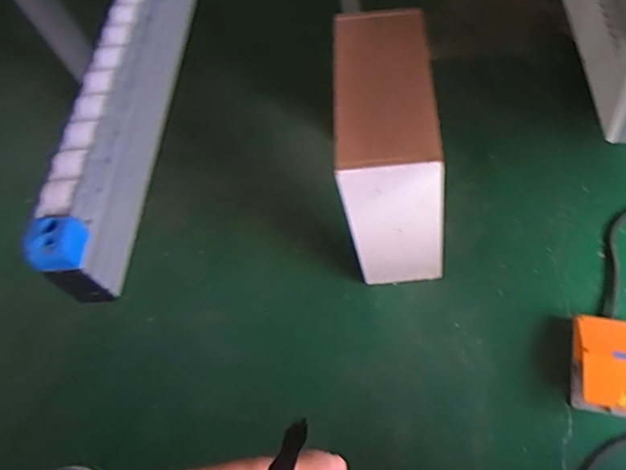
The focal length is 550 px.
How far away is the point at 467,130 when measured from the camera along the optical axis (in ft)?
5.526

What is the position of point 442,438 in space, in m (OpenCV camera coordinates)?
(0.303, 0.459, 1.274)

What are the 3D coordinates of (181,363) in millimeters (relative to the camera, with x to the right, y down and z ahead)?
(-304, 305, 1471)

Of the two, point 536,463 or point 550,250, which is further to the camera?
point 550,250

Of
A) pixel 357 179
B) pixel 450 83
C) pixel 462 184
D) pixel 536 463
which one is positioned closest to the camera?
pixel 357 179

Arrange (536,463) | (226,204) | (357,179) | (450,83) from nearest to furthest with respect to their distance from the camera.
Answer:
1. (357,179)
2. (536,463)
3. (450,83)
4. (226,204)

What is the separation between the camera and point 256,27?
165.1cm

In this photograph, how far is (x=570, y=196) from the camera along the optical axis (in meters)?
1.454

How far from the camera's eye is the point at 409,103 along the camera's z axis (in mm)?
1056

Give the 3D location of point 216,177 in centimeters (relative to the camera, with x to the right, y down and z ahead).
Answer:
(-31.1, -20.2, 193.9)

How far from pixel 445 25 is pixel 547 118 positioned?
20.42 inches

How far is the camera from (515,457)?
1204 mm

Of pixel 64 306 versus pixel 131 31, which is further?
pixel 64 306

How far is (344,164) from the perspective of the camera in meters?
1.021

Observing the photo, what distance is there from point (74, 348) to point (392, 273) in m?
0.935

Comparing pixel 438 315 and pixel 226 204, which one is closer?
pixel 438 315

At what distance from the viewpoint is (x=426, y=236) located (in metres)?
1.199

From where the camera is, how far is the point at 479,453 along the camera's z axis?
122.7 centimetres

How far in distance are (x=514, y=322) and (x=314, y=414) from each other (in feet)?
1.729

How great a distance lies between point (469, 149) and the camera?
1655mm

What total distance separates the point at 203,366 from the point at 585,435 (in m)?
0.908

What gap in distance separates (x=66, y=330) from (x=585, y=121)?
165.0cm

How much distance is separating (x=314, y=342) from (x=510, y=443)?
0.520m
